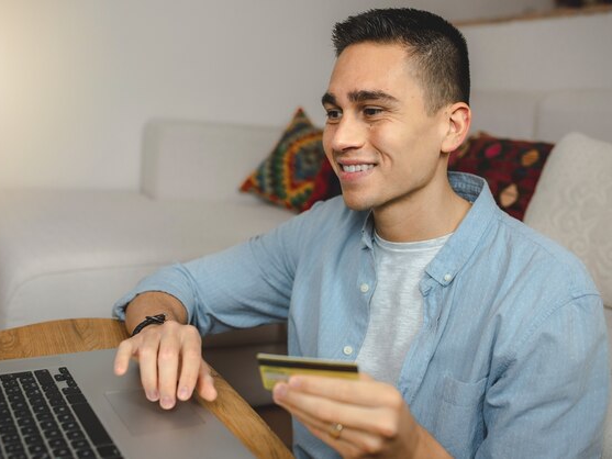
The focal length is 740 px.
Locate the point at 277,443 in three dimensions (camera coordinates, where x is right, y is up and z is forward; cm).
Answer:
(-3, -24, 83)

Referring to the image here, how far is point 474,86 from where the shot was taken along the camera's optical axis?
274 centimetres

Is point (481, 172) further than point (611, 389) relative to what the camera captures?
Yes

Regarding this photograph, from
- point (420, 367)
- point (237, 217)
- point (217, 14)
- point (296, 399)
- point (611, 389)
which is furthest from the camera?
point (217, 14)

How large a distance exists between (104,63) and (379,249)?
2060mm

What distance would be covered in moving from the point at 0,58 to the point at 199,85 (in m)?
0.77

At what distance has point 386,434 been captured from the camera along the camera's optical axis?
2.20 ft

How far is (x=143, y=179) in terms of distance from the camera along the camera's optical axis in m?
3.05

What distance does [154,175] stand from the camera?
2889 mm

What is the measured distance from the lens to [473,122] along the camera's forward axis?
8.48 ft

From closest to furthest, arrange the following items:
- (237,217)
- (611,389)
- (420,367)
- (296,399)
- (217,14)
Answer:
(296,399), (420,367), (611,389), (237,217), (217,14)

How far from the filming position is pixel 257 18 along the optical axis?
10.2 feet

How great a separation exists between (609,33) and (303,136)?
3.77 feet

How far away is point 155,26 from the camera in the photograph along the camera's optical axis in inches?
116

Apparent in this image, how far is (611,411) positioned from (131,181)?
2.29 m

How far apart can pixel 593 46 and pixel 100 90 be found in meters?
1.82

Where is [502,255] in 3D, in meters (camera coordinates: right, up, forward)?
(0.27, -0.04, 1.02)

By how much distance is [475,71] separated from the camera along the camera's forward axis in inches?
108

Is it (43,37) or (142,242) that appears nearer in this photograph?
(142,242)

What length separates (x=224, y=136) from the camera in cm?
295

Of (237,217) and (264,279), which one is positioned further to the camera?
(237,217)

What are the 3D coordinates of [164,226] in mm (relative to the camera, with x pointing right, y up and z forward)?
(-449, 9, 2328)

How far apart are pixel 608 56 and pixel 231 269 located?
4.91 ft
